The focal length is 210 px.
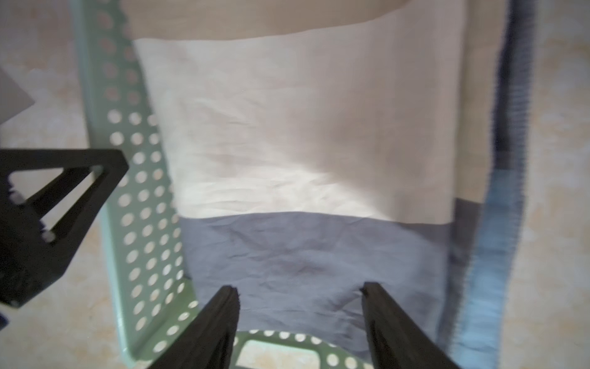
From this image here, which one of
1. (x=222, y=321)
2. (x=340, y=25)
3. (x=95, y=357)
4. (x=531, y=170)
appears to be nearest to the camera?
(x=222, y=321)

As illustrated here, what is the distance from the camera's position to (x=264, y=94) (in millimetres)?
141

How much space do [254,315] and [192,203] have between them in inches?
4.42

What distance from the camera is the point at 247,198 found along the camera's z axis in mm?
160

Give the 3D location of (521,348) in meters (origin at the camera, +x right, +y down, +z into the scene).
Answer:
(0.216, 0.146, 0.199)

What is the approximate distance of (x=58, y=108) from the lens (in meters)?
0.23

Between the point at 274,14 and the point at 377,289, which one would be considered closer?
the point at 377,289

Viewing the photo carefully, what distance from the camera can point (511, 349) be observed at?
0.659 feet

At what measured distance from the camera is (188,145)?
0.506 ft

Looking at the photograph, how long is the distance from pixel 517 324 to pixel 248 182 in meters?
0.28

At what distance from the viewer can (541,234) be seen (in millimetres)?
181

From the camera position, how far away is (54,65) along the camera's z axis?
220 millimetres

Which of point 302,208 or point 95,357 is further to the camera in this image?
point 95,357

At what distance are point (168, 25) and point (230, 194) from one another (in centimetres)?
11.3

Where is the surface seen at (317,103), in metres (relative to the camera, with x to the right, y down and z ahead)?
(0.015, -0.051, 0.139)

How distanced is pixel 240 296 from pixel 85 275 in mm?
247

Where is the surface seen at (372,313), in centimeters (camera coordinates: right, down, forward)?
(3.2, 4.9, 8.6)

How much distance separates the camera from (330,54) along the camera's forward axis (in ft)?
0.43

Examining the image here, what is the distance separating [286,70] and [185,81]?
0.232 feet

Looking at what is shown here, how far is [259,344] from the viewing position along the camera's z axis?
0.24m

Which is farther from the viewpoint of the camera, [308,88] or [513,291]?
[513,291]

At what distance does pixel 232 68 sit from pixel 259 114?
0.03 meters

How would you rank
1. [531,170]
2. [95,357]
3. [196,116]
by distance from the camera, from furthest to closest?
[95,357]
[531,170]
[196,116]
